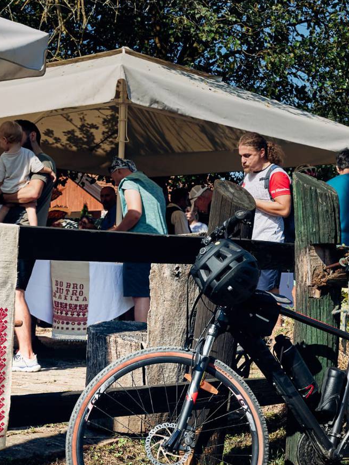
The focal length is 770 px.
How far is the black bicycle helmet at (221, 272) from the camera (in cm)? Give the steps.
Opposite edges: (198, 253), (255, 289)
Physical span ≈ 26.8 cm
Span in the image = √((255 - 198)² + (289 - 253)²) = 67 px
Distance from the camera = focal length × physical span / span in the image = 770 × 26.8 / 67 = 308.0 cm
